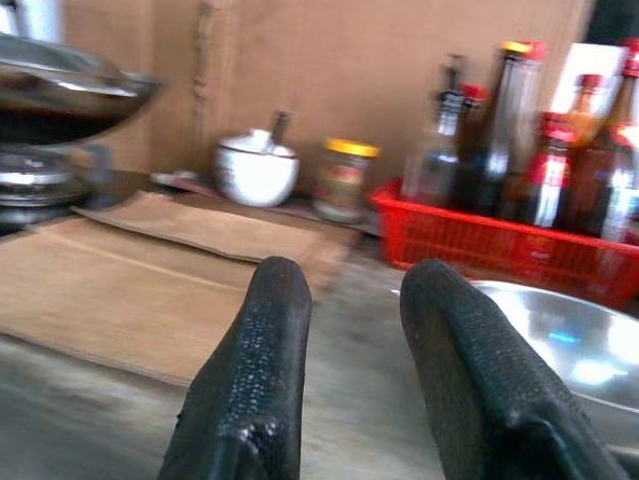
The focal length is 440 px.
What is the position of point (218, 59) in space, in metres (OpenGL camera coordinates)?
(-0.169, 0.301, -0.727)

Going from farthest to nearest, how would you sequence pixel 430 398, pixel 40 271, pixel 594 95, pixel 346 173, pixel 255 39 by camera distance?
pixel 255 39 > pixel 346 173 > pixel 594 95 > pixel 40 271 > pixel 430 398

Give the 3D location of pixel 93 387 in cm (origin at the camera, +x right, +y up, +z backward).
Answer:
(-12.2, -8.0, -23.6)

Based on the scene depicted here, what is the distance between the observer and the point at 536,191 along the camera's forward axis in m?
0.471

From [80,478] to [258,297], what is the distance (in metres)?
0.185

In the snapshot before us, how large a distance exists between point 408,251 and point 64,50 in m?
0.466

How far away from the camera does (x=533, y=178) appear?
47.3cm

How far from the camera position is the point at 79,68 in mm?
511

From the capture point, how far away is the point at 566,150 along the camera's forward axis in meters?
0.467

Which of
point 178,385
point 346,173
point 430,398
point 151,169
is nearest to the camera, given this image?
point 430,398

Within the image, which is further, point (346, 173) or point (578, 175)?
point (346, 173)

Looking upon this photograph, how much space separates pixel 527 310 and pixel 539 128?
0.282 meters

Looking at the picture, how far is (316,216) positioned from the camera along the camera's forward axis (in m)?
0.655

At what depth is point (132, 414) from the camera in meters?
0.224

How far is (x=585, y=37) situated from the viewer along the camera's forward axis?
59.1 cm

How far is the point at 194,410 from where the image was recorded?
0.060 metres

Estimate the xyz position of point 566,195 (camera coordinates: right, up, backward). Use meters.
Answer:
(0.267, 0.048, -0.472)

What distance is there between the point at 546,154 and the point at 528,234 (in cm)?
9.3

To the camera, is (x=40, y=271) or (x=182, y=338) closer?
(x=182, y=338)

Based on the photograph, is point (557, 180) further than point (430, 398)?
Yes

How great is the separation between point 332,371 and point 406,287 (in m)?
0.204

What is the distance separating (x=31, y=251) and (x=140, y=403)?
22.9 centimetres

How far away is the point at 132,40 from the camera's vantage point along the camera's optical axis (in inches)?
29.91
